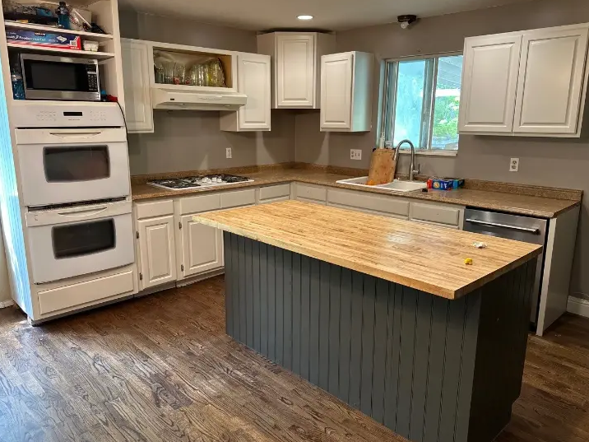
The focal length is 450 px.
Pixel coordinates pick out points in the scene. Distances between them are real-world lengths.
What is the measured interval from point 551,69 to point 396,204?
55.5 inches

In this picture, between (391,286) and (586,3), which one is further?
(586,3)

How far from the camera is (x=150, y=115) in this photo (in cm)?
376

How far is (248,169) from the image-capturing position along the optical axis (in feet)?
16.1

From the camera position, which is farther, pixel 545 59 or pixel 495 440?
pixel 545 59

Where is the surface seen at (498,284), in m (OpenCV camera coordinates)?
(0.83, 0.26, 1.86)

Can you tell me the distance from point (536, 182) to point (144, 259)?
10.3 feet

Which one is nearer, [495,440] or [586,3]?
[495,440]

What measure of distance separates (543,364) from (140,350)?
2516 millimetres

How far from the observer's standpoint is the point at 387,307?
2.08 metres

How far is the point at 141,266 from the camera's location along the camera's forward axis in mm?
3621

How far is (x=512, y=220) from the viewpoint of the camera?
307 cm

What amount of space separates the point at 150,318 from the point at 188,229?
2.70 ft

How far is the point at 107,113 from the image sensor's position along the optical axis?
3.19 m

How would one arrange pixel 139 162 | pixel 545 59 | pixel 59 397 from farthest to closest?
pixel 139 162 > pixel 545 59 > pixel 59 397

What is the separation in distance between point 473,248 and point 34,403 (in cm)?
233

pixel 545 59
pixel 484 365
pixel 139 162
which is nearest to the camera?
pixel 484 365

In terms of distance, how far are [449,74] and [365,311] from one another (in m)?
2.71

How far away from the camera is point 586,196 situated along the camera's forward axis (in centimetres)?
335

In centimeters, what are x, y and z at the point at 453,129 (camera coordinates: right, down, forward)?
(141, -81, 404)

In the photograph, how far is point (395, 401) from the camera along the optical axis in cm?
214

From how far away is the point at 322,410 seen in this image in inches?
91.3

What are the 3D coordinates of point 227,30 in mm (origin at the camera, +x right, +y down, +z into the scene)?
(-655, -1855, 4438)
